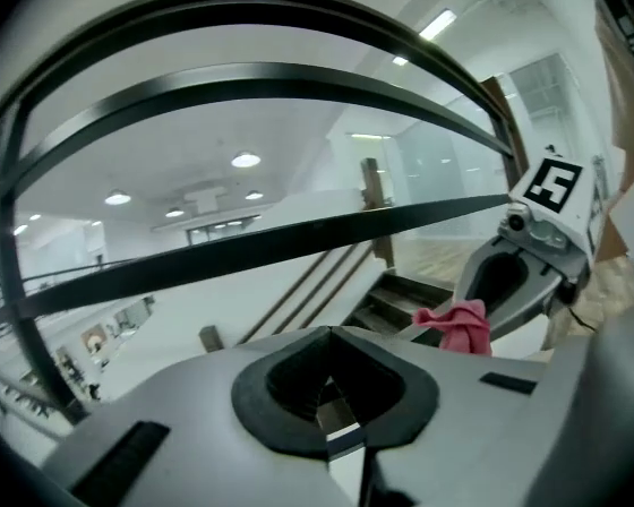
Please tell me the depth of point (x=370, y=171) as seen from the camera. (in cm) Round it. 181
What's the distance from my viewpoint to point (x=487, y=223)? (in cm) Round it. 208
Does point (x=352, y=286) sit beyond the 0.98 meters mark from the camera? yes
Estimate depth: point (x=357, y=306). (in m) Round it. 1.87
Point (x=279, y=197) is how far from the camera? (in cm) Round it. 732
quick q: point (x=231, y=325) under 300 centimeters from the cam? yes
